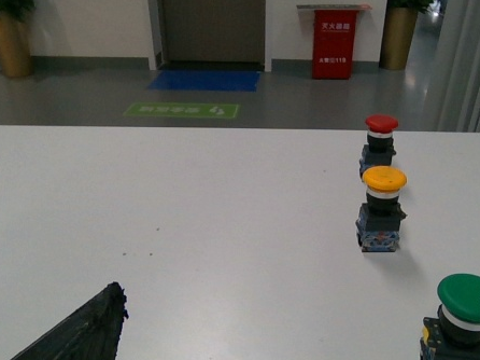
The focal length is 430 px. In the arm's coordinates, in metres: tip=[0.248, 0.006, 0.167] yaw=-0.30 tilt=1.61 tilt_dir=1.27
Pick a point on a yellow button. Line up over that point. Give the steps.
Yellow button: at (381, 206)
Going straight down, the gripper lands: below the picture
Offset right in the picture ≈ 0.093 m
Offset up in the picture ≈ 0.248 m
Picture right, in the arm's axes = (cos(yaw), sin(yaw)) = (cos(-0.30), sin(-0.30)) = (0.955, -0.296)
Picture up, in the arm's axes = (-sin(yaw), cos(yaw)) = (0.296, 0.955)
Move = offset right · picture right + offset up · picture up = 0.093 · (0.955, -0.296) + 0.248 · (0.296, 0.955) = (0.162, 0.209) m
Goal = tip + move = (0.248, 0.006) + (0.162, 0.209) = (0.410, 0.215) m
Length of the move = √(0.162² + 0.209²) = 0.264 m
Lined up already (within 0.02 m)? 0.264 ≥ 0.02, so no
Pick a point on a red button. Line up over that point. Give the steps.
Red button: at (379, 141)
Going straight down, the gripper lands: below the picture
Offset right in the picture ≈ 0.124 m
Offset up in the picture ≈ 0.388 m
Picture right, in the arm's axes = (cos(yaw), sin(yaw)) = (cos(-0.30), sin(-0.30)) = (0.955, -0.296)
Picture up, in the arm's axes = (-sin(yaw), cos(yaw)) = (0.296, 0.955)
Move = offset right · picture right + offset up · picture up = 0.124 · (0.955, -0.296) + 0.388 · (0.296, 0.955) = (0.233, 0.334) m
Goal = tip + move = (0.248, 0.006) + (0.233, 0.334) = (0.481, 0.340) m
Length of the move = √(0.233² + 0.334²) = 0.407 m
Lined up already (within 0.02 m)? 0.407 ≥ 0.02, so no
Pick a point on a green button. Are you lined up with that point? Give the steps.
Green button: at (461, 331)
Going straight down, the gripper lands: below the picture
Offset right in the picture ≈ 0.101 m
Offset up in the picture ≈ 0.098 m
Picture right, in the arm's axes = (cos(yaw), sin(yaw)) = (cos(-0.30), sin(-0.30)) = (0.955, -0.296)
Picture up, in the arm's axes = (-sin(yaw), cos(yaw)) = (0.296, 0.955)
Move = offset right · picture right + offset up · picture up = 0.101 · (0.955, -0.296) + 0.098 · (0.296, 0.955) = (0.125, 0.064) m
Goal = tip + move = (0.248, 0.006) + (0.125, 0.064) = (0.373, 0.070) m
Length of the move = √(0.125² + 0.064²) = 0.140 m
Lined up (within 0.02 m)? 0.140 ≥ 0.02, so no
